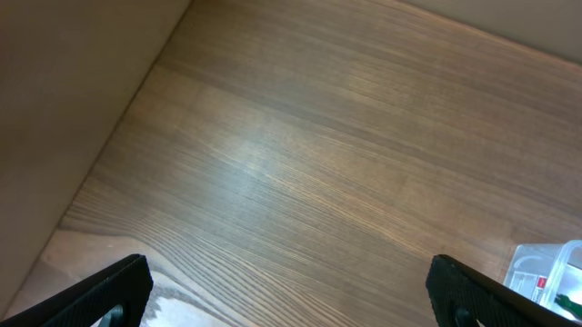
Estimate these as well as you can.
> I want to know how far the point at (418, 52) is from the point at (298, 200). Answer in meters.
My estimate is 0.316 meters.
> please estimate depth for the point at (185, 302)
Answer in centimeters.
43.9 centimeters, roughly.
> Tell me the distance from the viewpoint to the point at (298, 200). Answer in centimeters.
It's roughly 45.6 centimeters from the lens.
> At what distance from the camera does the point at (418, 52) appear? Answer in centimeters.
I'd estimate 48.8 centimeters.
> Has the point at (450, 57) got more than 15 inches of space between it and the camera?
yes
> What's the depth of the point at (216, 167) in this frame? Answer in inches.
I'd say 18.8 inches.
